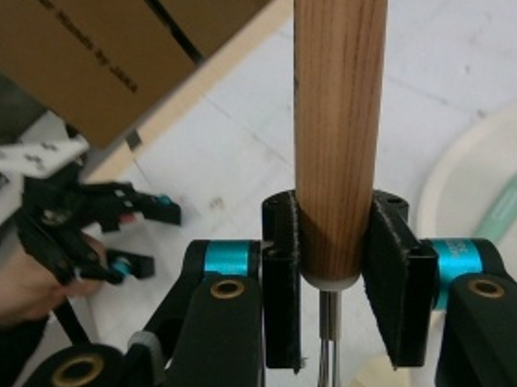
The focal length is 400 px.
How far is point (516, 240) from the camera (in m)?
0.25
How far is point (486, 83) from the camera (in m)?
0.33
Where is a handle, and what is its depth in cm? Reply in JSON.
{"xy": [340, 13], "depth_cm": 7.3}
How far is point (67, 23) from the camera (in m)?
1.60
